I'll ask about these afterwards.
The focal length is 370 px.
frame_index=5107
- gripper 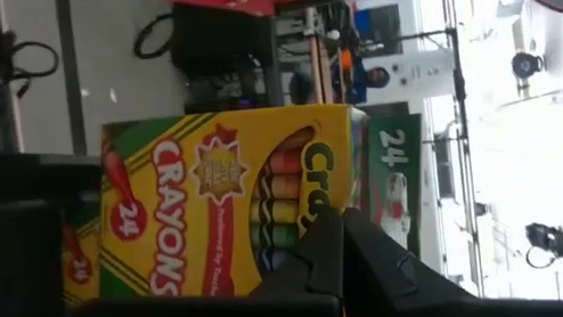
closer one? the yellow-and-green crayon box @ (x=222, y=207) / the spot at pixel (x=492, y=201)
The yellow-and-green crayon box @ (x=222, y=207), I think.
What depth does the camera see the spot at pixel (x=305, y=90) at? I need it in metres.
I'd estimate 2.78 m.
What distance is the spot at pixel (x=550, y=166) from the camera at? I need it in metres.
Its depth is about 3.08 m.
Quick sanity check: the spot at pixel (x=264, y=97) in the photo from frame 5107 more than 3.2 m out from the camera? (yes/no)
no
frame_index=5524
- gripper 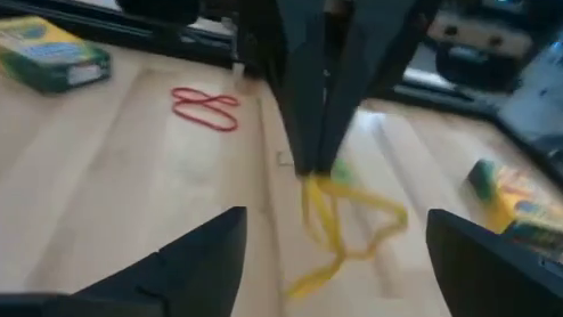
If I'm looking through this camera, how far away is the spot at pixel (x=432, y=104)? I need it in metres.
Around 0.55 m.
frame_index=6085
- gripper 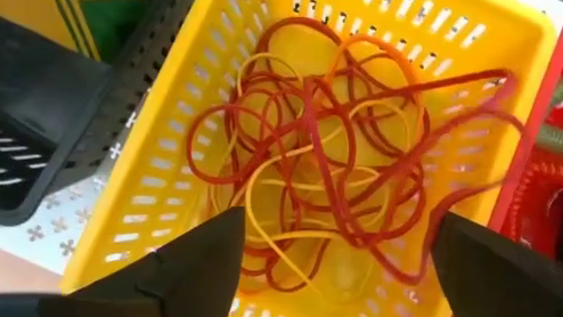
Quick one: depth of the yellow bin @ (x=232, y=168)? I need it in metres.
It's about 0.16 m away.
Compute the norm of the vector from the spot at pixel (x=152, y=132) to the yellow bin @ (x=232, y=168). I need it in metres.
0.05 m
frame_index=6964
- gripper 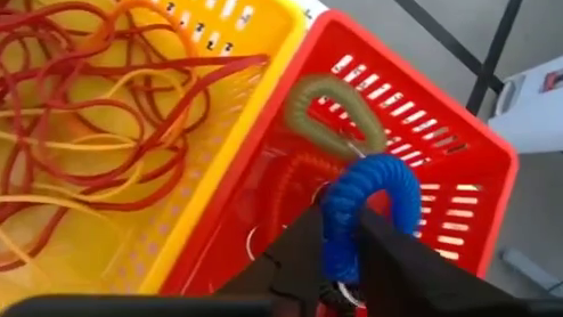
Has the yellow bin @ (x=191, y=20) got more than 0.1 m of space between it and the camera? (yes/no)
yes
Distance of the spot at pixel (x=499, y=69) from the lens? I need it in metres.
That's 1.58 m.
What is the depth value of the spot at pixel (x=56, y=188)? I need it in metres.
The spot at pixel (x=56, y=188) sits about 0.14 m away.
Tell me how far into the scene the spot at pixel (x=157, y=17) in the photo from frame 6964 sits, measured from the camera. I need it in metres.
0.16 m from the camera.
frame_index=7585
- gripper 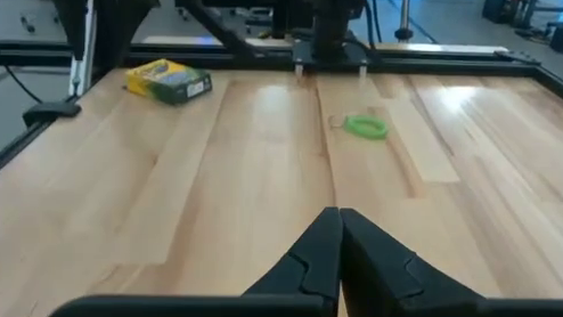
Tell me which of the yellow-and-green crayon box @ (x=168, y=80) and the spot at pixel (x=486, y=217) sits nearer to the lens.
The spot at pixel (x=486, y=217).
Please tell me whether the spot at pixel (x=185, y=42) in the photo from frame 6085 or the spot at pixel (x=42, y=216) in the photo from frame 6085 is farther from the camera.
It would be the spot at pixel (x=42, y=216) in the photo from frame 6085.
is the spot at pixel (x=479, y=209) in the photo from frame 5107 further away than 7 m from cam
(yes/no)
no
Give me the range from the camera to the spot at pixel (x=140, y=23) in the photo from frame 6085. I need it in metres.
Looks like 0.13 m.
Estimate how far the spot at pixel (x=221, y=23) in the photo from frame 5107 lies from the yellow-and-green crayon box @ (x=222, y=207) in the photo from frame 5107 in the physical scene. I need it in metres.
Somewhere around 2.26 m.
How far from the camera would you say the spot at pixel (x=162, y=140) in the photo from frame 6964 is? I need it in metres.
Approximately 0.15 m.
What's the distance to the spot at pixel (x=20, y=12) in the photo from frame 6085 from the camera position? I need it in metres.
Somewhere near 0.10 m.
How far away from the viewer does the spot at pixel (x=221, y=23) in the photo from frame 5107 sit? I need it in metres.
Estimated at 2.21 m.
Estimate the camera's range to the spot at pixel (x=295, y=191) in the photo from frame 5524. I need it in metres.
0.32 m from the camera.
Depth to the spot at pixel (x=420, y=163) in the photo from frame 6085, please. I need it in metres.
Maybe 0.15 m.
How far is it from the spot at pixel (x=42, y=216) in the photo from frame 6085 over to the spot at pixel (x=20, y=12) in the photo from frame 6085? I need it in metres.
About 0.10 m, straight-line.
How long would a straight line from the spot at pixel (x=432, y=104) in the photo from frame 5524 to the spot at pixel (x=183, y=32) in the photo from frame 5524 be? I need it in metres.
That's roughly 0.38 m.
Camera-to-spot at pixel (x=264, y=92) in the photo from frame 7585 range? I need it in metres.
The spot at pixel (x=264, y=92) in the photo from frame 7585 sits about 0.55 m away.
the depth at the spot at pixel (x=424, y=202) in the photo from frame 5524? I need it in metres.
Its depth is about 0.35 m.
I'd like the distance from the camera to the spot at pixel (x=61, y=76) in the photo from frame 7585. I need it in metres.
Its depth is about 0.64 m.
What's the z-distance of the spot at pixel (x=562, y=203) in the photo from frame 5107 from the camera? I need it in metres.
It's 3.00 m away.
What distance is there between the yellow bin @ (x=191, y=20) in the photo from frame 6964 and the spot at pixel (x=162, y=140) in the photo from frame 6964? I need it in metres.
Straight line: 0.05 m.
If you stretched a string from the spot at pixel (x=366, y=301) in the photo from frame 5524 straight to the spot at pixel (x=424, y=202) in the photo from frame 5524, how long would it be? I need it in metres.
0.15 m or so.
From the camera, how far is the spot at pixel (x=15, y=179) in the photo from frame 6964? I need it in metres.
Close to 0.14 m.
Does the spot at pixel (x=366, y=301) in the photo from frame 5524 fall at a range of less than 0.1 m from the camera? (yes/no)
no
